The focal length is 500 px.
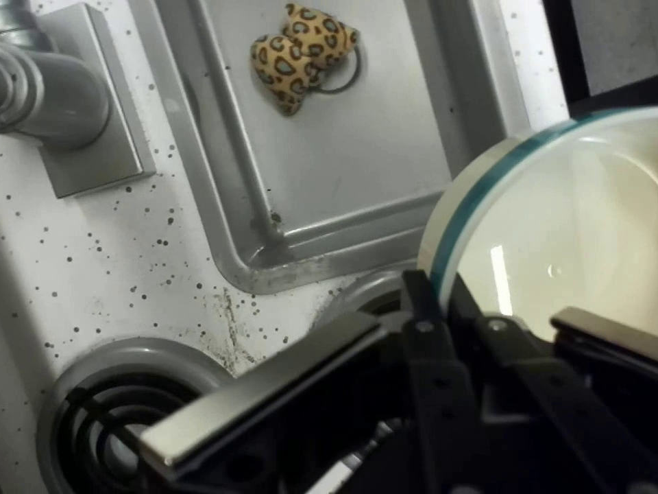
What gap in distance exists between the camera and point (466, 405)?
0.09 m

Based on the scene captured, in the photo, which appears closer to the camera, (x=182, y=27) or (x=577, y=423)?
(x=577, y=423)

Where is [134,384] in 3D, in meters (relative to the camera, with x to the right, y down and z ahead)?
(-0.113, 0.080, 0.298)

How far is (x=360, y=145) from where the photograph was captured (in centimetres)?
36.3

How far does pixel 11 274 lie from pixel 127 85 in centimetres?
13.3

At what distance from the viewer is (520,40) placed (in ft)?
0.91

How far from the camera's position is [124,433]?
0.30 m

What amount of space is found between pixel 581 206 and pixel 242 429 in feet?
0.52

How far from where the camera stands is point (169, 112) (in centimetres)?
29.0

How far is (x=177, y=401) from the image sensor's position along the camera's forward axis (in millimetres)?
297

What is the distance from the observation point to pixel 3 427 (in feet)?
1.06

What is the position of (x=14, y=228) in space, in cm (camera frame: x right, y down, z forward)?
(-18.5, -1.1, 30.6)

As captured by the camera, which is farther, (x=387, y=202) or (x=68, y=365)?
(x=387, y=202)

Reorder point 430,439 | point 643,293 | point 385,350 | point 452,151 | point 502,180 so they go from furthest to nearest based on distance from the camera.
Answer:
point 452,151
point 643,293
point 502,180
point 385,350
point 430,439

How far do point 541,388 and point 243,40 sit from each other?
331 millimetres

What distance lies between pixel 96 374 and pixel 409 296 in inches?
9.17

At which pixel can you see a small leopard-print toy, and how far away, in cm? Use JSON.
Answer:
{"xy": [309, 57], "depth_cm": 32.1}

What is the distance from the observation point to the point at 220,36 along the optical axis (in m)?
0.36
